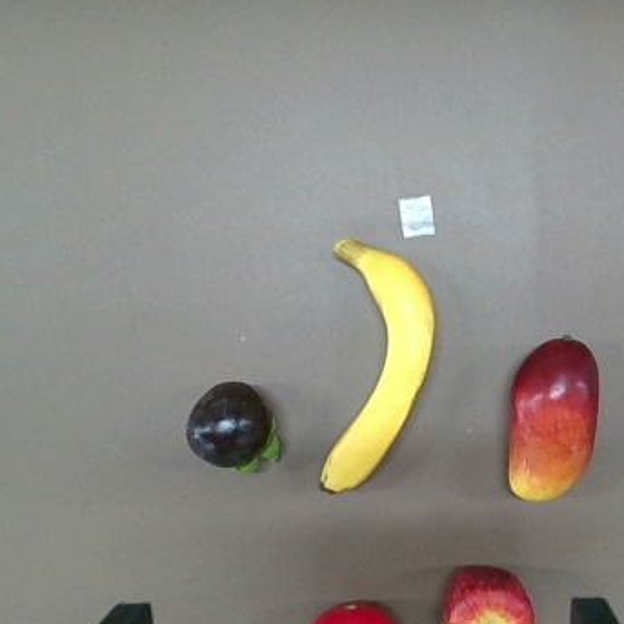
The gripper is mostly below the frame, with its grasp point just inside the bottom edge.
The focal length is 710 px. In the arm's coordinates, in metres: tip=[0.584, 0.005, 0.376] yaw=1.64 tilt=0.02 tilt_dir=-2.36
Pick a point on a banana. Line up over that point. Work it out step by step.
Banana: at (399, 291)
Where the gripper would land: (405, 400)
Offset right in the image ≈ -0.003 m
Offset up in the image ≈ 0.078 m
Image right, in the arm's axes = (cos(yaw), sin(yaw)) = (cos(1.64), sin(1.64)) = (-0.069, 0.998)
Image up, in the arm's axes = (-sin(yaw), cos(yaw)) = (-0.998, -0.069)
Move = offset right · image right + offset up · image up = -0.003 · (-0.069, 0.998) + 0.078 · (-0.998, -0.069) = (-0.078, -0.008) m
Goal = tip + move = (0.584, 0.005) + (-0.078, -0.008) = (0.506, -0.003) m
Distance to move = √((-0.078)² + (-0.008)²) = 0.078 m
Lined up before the move (within 0.02 m)? 0.078 ≥ 0.02, so no
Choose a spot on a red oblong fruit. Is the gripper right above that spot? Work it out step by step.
Red oblong fruit: at (557, 379)
Where the gripper would land: (405, 400)
Offset right in the image ≈ 0.107 m
Offset up in the image ≈ 0.017 m
Image right, in the arm's axes = (cos(yaw), sin(yaw)) = (cos(1.64), sin(1.64)) = (-0.069, 0.998)
Image up, in the arm's axes = (-sin(yaw), cos(yaw)) = (-0.998, -0.069)
Move = offset right · image right + offset up · image up = 0.107 · (-0.069, 0.998) + 0.017 · (-0.998, -0.069) = (-0.024, 0.106) m
Goal = tip + move = (0.584, 0.005) + (-0.024, 0.106) = (0.560, 0.111) m
Distance to move = √((-0.024)² + 0.106²) = 0.109 m
Lined up (within 0.02 m)? 0.109 ≥ 0.02, so no
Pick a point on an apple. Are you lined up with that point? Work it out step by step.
Apple: at (488, 613)
Where the gripper would land: (405, 400)
Offset right in the image ≈ 0.057 m
Offset up in the image ≈ -0.147 m
Image right, in the arm's axes = (cos(yaw), sin(yaw)) = (cos(1.64), sin(1.64)) = (-0.069, 0.998)
Image up, in the arm's axes = (-sin(yaw), cos(yaw)) = (-0.998, -0.069)
Move = offset right · image right + offset up · image up = 0.057 · (-0.069, 0.998) + (-0.147) · (-0.998, -0.069) = (0.143, 0.067) m
Goal = tip + move = (0.584, 0.005) + (0.143, 0.067) = (0.727, 0.072) m
Distance to move = √(0.143² + 0.067²) = 0.158 m
Lined up (within 0.02 m)? 0.158 ≥ 0.02, so no
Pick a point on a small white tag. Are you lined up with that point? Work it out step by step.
Small white tag: at (415, 210)
Where the gripper would land: (405, 400)
Offset right in the image ≈ 0.010 m
Offset up in the image ≈ 0.142 m
Image right, in the arm's axes = (cos(yaw), sin(yaw)) = (cos(1.64), sin(1.64)) = (-0.069, 0.998)
Image up, in the arm's axes = (-sin(yaw), cos(yaw)) = (-0.998, -0.069)
Move = offset right · image right + offset up · image up = 0.010 · (-0.069, 0.998) + 0.142 · (-0.998, -0.069) = (-0.142, 0.000) m
Goal = tip + move = (0.584, 0.005) + (-0.142, 0.000) = (0.442, 0.005) m
Distance to move = √((-0.142)² + 0.000²) = 0.142 m
Lined up (within 0.02 m)? 0.142 ≥ 0.02, so no
